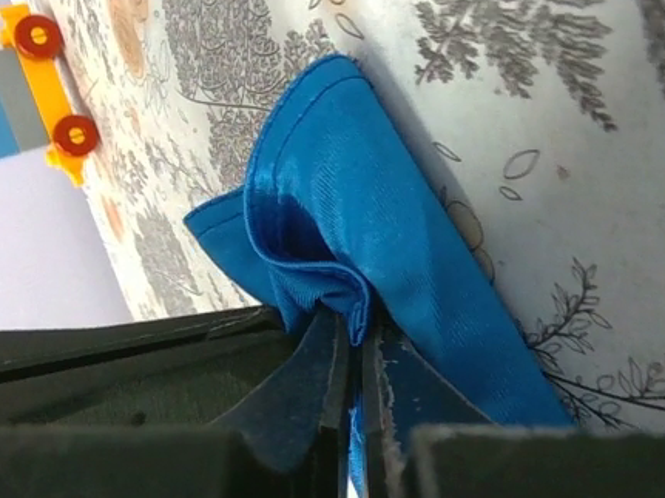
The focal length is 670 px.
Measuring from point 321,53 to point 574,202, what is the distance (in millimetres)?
70

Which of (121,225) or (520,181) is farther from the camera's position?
(121,225)

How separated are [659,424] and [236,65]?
14.0 centimetres

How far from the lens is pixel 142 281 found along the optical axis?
50.6 cm

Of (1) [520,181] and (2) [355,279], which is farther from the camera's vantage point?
(2) [355,279]

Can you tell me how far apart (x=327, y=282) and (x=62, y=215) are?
0.605 metres

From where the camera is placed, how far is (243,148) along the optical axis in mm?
206

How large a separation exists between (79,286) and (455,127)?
2.117 feet

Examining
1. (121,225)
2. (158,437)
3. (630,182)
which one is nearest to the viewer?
(158,437)

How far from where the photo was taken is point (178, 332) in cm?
13.9

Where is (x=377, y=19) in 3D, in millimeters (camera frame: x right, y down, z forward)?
(8, -42, 119)

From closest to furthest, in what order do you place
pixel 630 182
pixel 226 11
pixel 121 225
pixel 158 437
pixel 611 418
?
pixel 158 437 → pixel 630 182 → pixel 611 418 → pixel 226 11 → pixel 121 225

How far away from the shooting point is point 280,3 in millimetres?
150

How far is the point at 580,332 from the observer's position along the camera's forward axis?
0.103m

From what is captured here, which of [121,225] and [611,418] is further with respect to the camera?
[121,225]

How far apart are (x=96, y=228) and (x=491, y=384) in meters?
0.636

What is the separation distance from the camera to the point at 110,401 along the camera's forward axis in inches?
5.08

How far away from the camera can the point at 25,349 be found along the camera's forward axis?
13.6cm

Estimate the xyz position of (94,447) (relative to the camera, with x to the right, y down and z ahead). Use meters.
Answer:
(-0.012, 0.010, 0.034)

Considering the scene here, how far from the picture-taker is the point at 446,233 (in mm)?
118

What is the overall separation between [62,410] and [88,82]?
31.2cm

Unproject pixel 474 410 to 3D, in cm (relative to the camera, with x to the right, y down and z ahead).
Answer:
(1.8, 2.1, 8.5)

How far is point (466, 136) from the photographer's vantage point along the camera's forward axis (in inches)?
4.31
